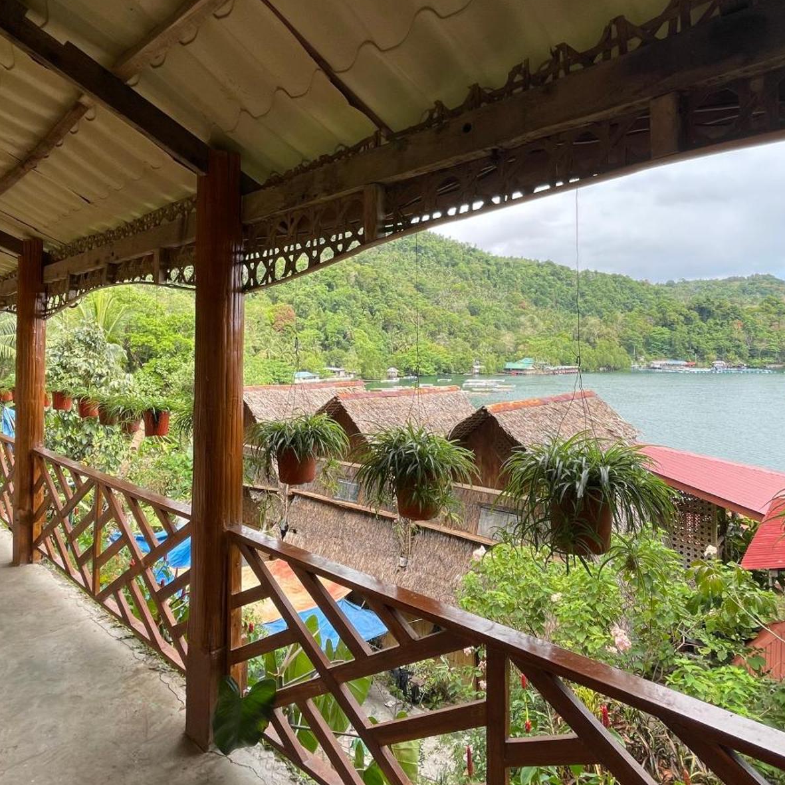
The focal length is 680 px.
Tell me if the wooden post at <217, 437> is farther away than the surface at <584, 70>. Write 1 for yes and 0 for no. 1
How much extra depth does the surface at <550, 609> have over the surface at <603, 500>, in centimetres? Just the number. 151
How far is the surface at <444, 260> from me, looking through this camera, in centimetres? Just the number. 366
